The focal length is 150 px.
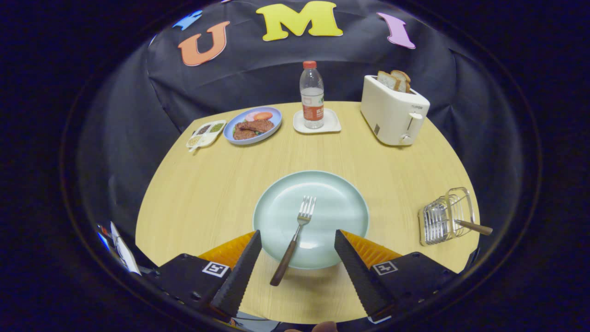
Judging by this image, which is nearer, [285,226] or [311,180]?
[285,226]

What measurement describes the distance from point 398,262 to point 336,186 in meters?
0.225

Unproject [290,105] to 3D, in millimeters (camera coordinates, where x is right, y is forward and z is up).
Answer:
(-38, 566, 301)

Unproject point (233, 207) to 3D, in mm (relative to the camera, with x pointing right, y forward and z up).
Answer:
(-139, 283, -94)

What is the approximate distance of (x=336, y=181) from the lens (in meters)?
0.281

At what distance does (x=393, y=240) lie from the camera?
0.652 feet

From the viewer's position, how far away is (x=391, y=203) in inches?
9.94

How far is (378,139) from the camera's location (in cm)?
38.4

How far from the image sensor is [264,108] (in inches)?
19.82

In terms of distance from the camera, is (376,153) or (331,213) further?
(376,153)

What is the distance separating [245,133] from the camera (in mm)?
420

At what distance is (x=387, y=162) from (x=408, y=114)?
15.1 centimetres

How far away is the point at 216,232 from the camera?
24.4 cm

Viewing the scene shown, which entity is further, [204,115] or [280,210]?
[204,115]

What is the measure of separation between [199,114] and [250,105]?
0.340m

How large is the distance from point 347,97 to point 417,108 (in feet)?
1.464

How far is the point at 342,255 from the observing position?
0.112 meters

